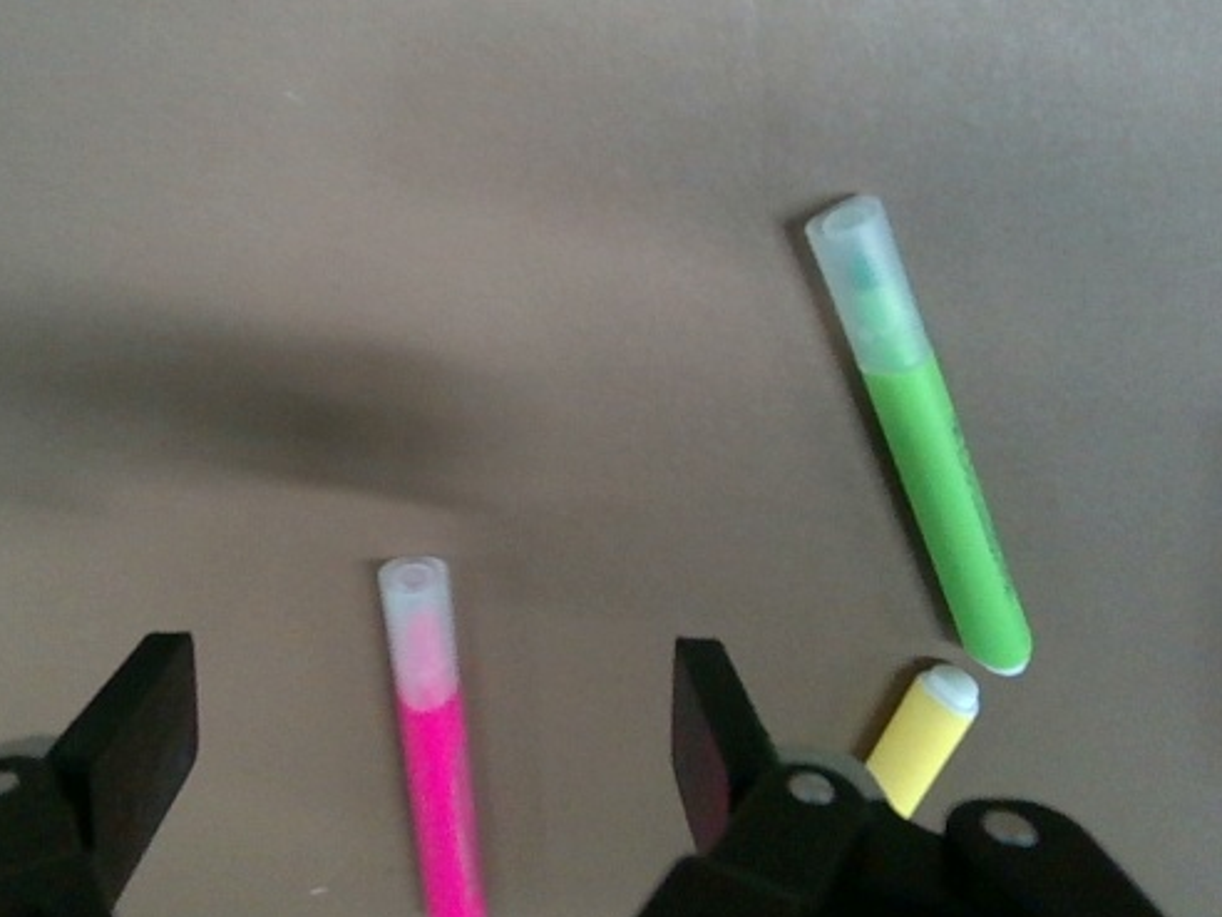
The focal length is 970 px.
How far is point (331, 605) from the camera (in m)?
0.233
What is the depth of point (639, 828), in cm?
27.1
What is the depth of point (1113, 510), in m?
0.232
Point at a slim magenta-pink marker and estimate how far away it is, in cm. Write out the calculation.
Location: (433, 771)
Endpoints: (400, 750), (469, 740)
Size in the image = √((469 − 400)² + (750 − 740)²) = 70 px
Actual size ≈ 1.8 cm
Depth = focal length × actual size / size in the image = 970 × 1.8 / 70 = 24.9 cm
